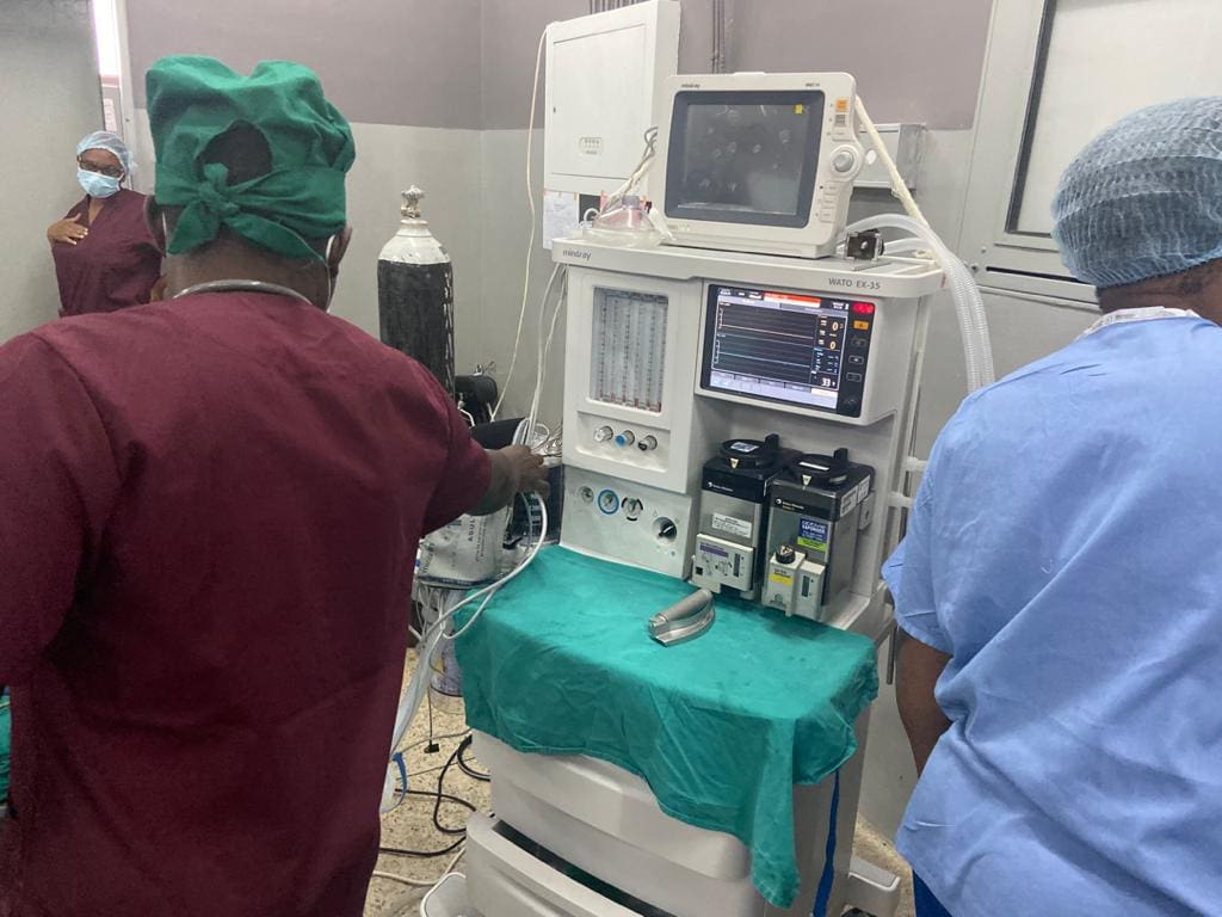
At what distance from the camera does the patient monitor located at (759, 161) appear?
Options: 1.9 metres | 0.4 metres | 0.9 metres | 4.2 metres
1.9 metres
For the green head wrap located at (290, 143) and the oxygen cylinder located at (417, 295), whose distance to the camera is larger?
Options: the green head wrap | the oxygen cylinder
the oxygen cylinder
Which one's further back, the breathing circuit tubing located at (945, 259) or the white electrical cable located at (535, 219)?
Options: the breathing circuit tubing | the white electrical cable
the white electrical cable
